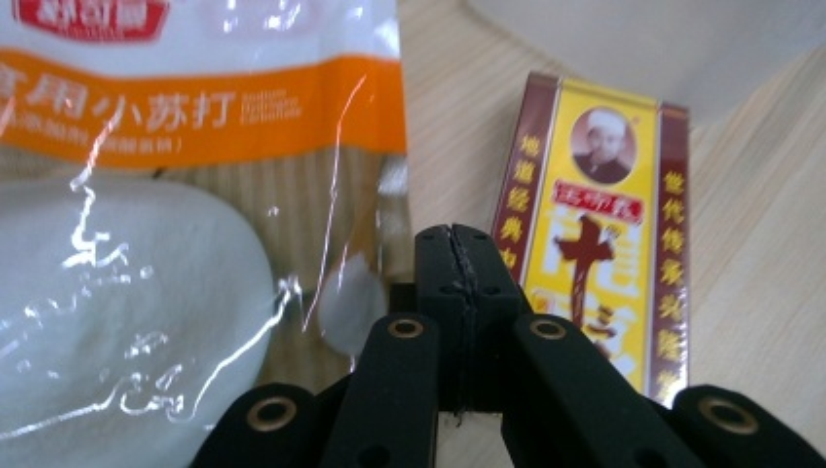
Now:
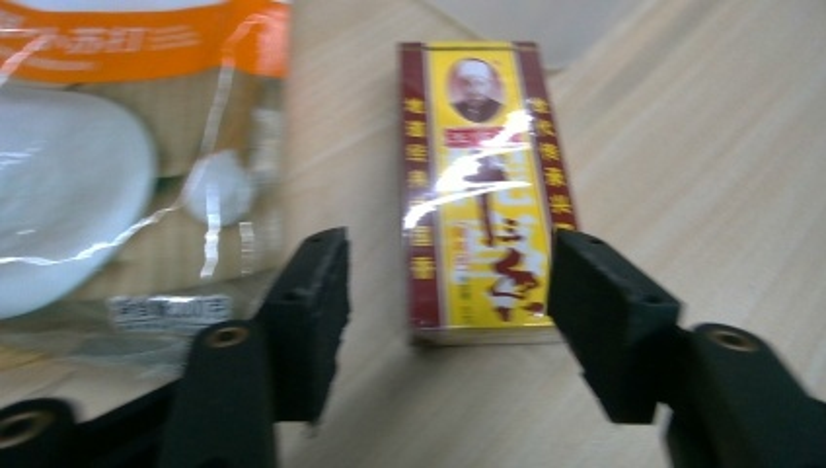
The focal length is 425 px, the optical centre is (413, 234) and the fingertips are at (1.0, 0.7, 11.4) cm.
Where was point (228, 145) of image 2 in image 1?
[357, 247]
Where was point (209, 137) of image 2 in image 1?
[334, 240]
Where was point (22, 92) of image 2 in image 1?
[102, 185]
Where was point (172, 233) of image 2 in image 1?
[308, 373]
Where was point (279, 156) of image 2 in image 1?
[409, 252]
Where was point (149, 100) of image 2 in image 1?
[251, 189]
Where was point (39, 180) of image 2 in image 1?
[136, 304]
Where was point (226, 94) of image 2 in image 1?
[346, 181]
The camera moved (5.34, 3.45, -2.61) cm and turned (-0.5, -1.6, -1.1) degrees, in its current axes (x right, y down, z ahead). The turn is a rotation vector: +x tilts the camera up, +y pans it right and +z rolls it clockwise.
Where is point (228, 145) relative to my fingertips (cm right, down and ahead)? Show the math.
Same point in image 1: (357, 247)
Lens distortion: small
Without the rotation = (357, 247) rotated by (0.5, 1.6, 1.1) degrees = (369, 242)
Disparity in x = 369 - 228 = 141 px
Pixels from centre = 369 - 413 = -44 px
Depth = (focal length · move right - pixels from centre · move ahead) / disparity = (425 · 5.34 - (-44) · (-2.61)) / 141 = (2269.5 - 114.84) / 141 = 2154.66 / 141 = 15.3 cm
Right of the camera = (x - centre x) · depth / focal length = (228 - 413) · 15.3 / 425 = -6.7 cm
Down from the camera = (y - centre y) · depth / focal length = (145 - 234) · 15.3 / 425 = -3.2 cm
Offset = (right, down, depth) - fingertips = (-6.7, -3.2, 15.3) - (1.0, 0.7, 11.4) = (-7.7, -3.9, 3.9) cm
Is that point where the fingertips would close? no
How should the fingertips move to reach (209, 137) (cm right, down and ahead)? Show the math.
Same point in image 1: (334, 240)
Lens distortion: small
Without the rotation = (334, 240) rotated by (0.5, 1.6, 1.1) degrees = (346, 235)
Disparity in x = 346 - 209 = 137 px
Pixels from centre = 346 - 413 = -67 px
Depth = (focal length · move right - pixels from centre · move ahead) / disparity = (425 · 5.34 - (-67) · (-2.61)) / 137 = (2269.5 - 174.87) / 137 = 2094.63 / 137 = 15.3 cm
Right of the camera = (x - centre x) · depth / focal length = (209 - 413) · 15.3 / 425 = -7.3 cm
Down from the camera = (y - centre y) · depth / focal length = (137 - 234) · 15.3 / 425 = -3.5 cm
Offset = (right, down, depth) - fingertips = (-7.3, -3.5, 15.3) - (1.0, 0.7, 11.4) = (-8.3, -4.2, 3.9) cm
Is that point where the fingertips would close? no
